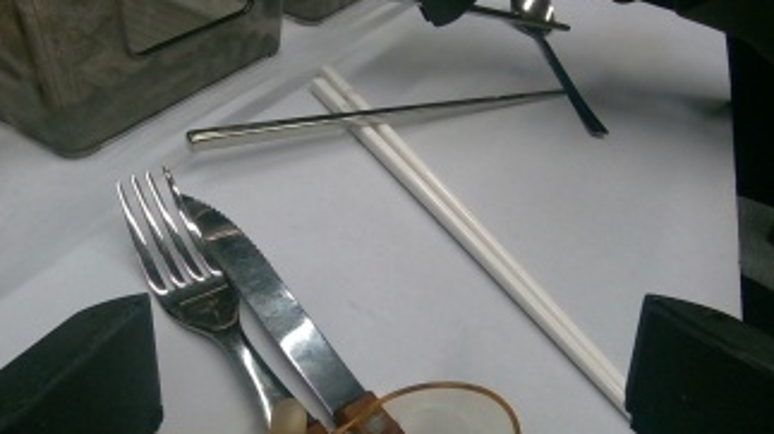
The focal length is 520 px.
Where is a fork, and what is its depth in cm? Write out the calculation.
Position in the image: (188, 284)
Endpoints: (170, 315), (229, 283)
Apparent size = sqrt((229 - 170)^2 + (315 - 283)^2) = 67 px
Physical size: about 2.2 cm
Distance = focal length * physical size / apparent size = 520 * 2.2 / 67 = 17.1 cm
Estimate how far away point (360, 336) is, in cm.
17.3
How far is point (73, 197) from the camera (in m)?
0.195
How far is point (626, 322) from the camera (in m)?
0.197
